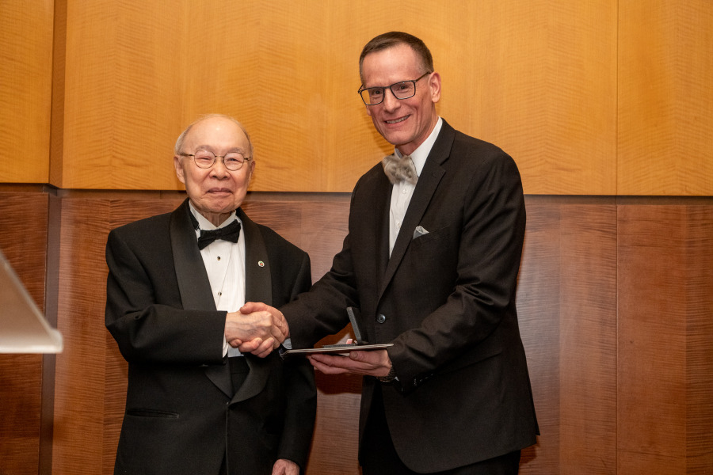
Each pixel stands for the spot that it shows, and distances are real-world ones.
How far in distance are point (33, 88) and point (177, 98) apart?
69 cm

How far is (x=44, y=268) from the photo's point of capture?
321cm

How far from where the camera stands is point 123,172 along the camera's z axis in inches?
132

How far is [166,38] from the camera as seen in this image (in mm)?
3379

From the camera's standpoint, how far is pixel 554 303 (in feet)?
10.6

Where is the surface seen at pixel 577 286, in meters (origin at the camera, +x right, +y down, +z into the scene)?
(1.10, 0.24, 3.23)

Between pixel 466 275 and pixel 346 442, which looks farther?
pixel 346 442

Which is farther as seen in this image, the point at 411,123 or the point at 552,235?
the point at 552,235

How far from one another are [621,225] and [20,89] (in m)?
3.05

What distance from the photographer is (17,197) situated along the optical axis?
3.17 metres

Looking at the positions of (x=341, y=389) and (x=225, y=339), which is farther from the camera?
(x=341, y=389)

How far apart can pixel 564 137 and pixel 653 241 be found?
0.68 m

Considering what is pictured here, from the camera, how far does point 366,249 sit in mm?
2691

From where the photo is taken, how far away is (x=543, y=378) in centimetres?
322

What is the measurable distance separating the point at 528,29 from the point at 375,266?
1.56 metres

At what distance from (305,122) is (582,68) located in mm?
1430

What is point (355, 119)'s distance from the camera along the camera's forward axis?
11.0 ft

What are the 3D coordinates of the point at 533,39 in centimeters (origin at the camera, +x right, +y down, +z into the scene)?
(89, -100, 328)

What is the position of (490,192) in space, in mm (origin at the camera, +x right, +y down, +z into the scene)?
(494, -165, 2391)

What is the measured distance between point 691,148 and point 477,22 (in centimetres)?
124

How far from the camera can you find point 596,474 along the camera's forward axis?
3162mm
